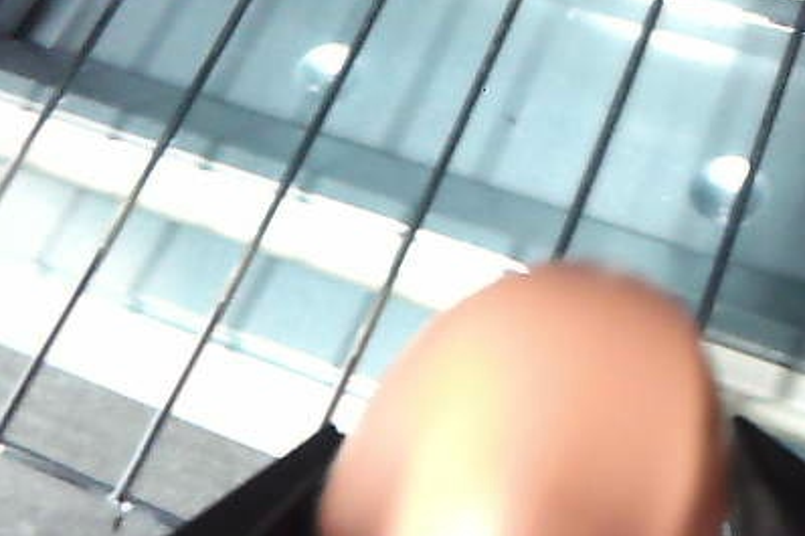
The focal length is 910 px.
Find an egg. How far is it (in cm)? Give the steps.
Location: (522, 512)
Opposite edges: (324, 492), (723, 492)
Size in pixels = 723 - 324 = 399 px
Physical size ≈ 4.3 cm
Distance = focal length * physical size / size in pixels = 910 * 4.3 / 399 = 9.8 cm
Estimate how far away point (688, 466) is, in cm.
9.8
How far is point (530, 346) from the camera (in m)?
0.102
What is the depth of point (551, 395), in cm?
9.7
